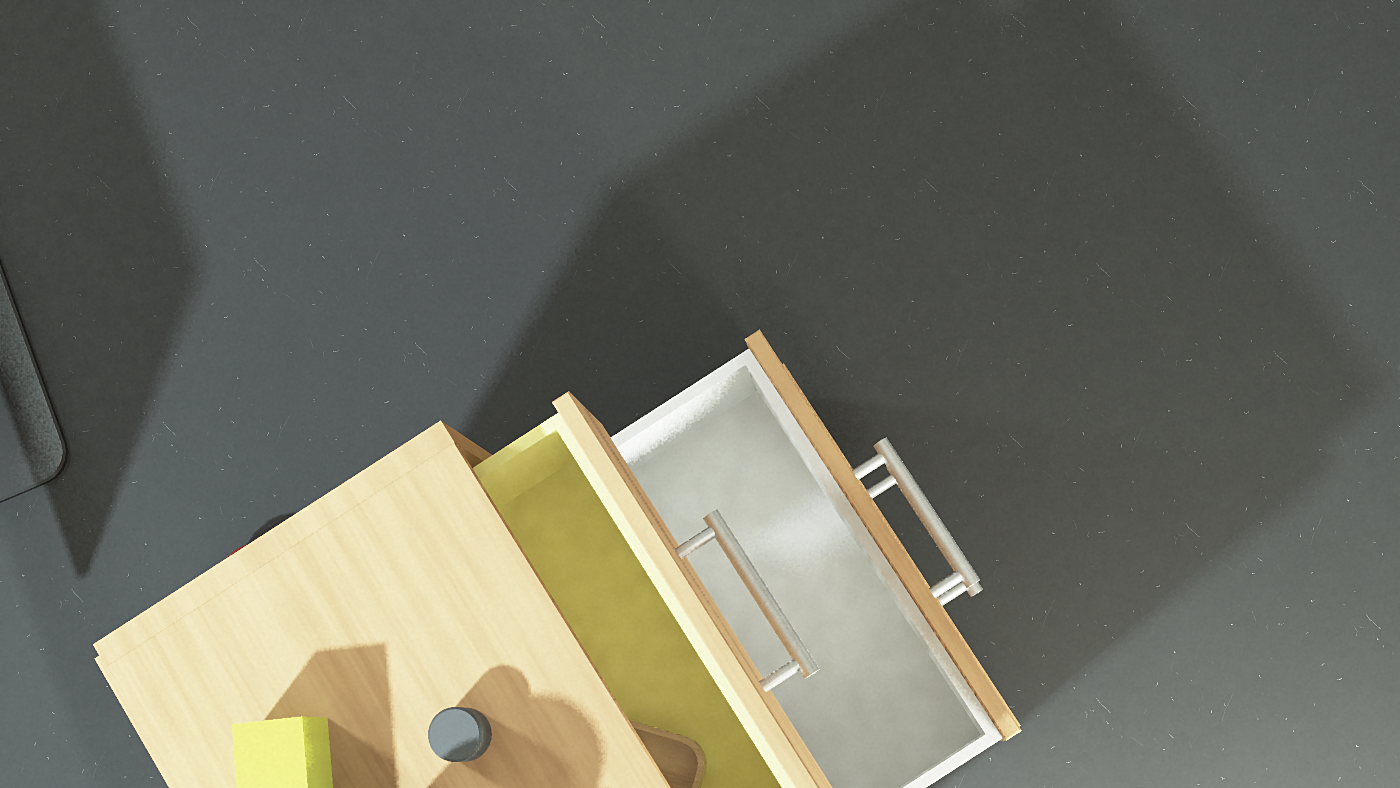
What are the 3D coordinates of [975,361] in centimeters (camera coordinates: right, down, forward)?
(22.2, -2.6, 189.2)

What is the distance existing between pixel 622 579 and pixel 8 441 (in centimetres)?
67.1

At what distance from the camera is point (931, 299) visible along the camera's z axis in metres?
1.903

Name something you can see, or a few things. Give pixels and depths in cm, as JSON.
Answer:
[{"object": "cylinder", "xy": [459, 734], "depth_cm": 132.6}]

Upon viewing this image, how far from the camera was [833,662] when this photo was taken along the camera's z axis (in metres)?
1.681

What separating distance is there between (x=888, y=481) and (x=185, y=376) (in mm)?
598

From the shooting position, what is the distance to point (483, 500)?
1379mm

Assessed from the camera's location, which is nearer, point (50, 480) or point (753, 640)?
point (753, 640)

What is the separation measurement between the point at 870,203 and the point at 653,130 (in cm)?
19.0

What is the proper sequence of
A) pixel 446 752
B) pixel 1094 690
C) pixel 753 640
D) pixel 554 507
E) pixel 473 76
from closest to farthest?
1. pixel 446 752
2. pixel 554 507
3. pixel 753 640
4. pixel 1094 690
5. pixel 473 76

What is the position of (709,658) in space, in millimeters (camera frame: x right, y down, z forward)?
(6, 157, 1400)

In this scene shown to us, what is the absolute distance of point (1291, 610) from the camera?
1841mm

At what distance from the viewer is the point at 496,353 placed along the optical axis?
6.330 feet

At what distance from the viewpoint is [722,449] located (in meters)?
1.711

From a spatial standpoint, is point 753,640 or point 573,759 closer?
point 573,759

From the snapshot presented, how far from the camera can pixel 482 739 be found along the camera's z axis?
4.362 ft

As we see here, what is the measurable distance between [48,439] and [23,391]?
4.7cm

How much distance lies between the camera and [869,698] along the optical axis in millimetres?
1675
